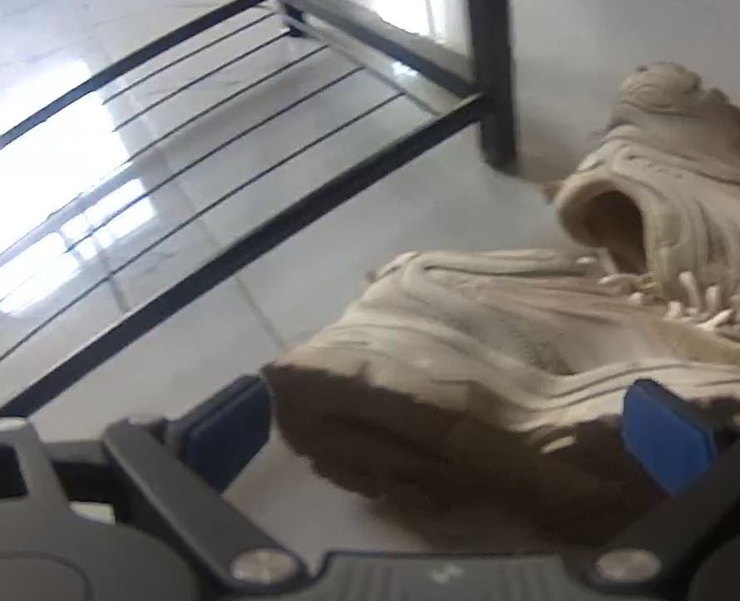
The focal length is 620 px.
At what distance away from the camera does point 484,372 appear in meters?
0.224

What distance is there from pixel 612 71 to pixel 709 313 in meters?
0.283

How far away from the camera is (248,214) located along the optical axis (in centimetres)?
41.6

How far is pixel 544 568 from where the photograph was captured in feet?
0.200

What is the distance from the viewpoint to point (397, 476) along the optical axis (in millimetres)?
257

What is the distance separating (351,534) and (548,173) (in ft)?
0.842

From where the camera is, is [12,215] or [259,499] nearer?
[259,499]

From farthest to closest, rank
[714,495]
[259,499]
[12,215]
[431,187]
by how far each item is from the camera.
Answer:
[12,215], [431,187], [259,499], [714,495]

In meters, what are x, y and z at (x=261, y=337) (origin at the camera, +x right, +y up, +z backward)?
(-0.063, -0.022, -0.353)

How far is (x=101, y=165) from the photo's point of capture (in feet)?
1.614

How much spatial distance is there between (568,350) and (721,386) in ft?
0.197

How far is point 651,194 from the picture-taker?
26.4cm

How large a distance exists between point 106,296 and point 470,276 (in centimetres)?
26.8

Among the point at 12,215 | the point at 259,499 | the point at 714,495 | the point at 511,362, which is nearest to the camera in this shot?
the point at 714,495

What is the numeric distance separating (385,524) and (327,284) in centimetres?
14.9

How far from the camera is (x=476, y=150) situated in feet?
1.354

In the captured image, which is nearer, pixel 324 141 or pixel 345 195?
pixel 345 195

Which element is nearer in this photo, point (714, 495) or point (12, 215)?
point (714, 495)

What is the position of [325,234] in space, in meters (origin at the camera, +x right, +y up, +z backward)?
(-0.029, 0.042, -0.392)

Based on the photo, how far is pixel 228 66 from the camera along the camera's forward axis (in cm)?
55.1

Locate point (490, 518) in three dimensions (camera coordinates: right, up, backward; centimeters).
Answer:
(5.2, -10.0, -26.4)

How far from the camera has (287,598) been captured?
59 millimetres

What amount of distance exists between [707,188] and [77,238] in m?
0.429
